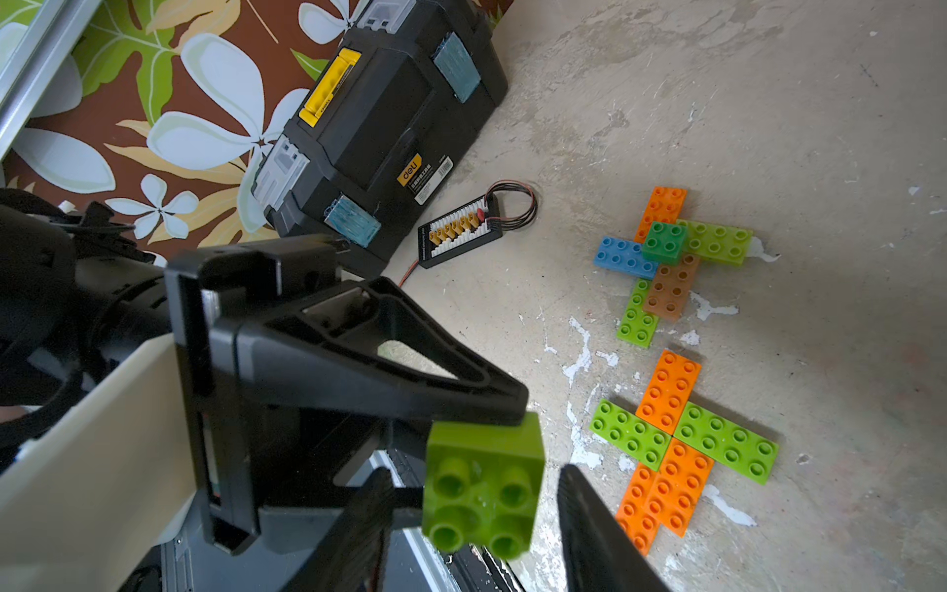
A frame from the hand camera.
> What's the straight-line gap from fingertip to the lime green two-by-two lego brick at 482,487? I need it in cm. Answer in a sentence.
The straight-line distance between the gripper tips and the lime green two-by-two lego brick at 482,487 is 0.7cm.
